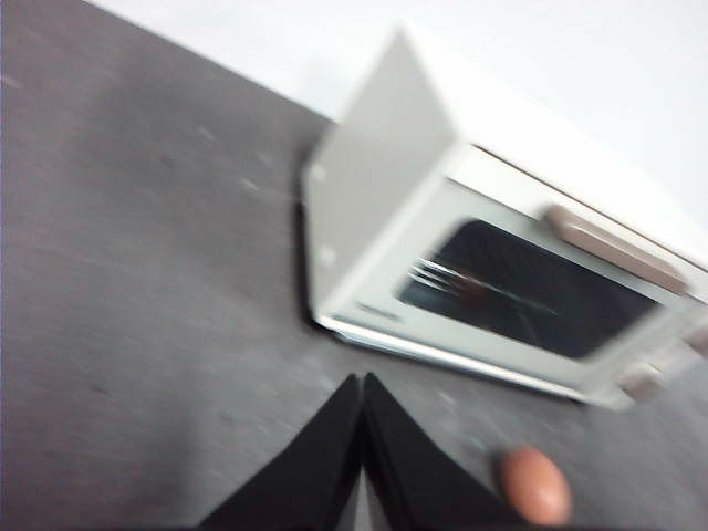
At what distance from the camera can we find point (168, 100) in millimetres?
528

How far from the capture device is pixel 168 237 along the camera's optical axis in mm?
388

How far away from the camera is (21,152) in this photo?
36.7 centimetres

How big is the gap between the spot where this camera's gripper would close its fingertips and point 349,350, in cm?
29.0

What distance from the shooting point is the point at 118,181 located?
401 mm

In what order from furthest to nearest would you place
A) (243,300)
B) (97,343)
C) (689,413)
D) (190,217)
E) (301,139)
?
(689,413)
(301,139)
(190,217)
(243,300)
(97,343)

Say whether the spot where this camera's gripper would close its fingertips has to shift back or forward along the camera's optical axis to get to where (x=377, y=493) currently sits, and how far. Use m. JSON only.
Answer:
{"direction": "back", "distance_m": 0.031}

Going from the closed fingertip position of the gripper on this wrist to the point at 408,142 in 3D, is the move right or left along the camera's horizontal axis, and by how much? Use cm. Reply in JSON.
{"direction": "right", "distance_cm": 2.9}

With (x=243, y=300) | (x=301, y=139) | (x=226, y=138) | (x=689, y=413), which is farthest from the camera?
(x=689, y=413)

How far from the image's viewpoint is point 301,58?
0.668 m

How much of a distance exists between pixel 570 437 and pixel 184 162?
1.500ft

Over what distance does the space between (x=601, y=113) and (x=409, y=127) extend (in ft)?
1.769

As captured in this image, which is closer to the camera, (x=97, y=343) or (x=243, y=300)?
(x=97, y=343)

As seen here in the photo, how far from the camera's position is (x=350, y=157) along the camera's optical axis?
0.405m

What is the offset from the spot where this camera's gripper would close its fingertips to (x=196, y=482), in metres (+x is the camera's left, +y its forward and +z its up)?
(0.090, 0.149, -0.087)

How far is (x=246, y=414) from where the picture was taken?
1.042 ft

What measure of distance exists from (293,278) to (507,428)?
9.22 inches

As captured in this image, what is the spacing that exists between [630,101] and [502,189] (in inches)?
22.01

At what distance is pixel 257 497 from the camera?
74 mm

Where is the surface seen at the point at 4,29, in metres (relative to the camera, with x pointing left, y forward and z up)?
(0.328, 0.458, 0.218)

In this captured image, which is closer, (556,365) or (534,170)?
(534,170)

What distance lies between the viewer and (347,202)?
38.0 cm

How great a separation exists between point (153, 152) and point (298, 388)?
0.256 metres

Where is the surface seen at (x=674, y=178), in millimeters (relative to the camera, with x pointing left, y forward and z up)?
(-517, 838, 146)

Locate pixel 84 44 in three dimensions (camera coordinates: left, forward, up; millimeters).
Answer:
(283, 513, 226)

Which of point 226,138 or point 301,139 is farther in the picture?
point 301,139

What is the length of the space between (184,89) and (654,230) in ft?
1.593
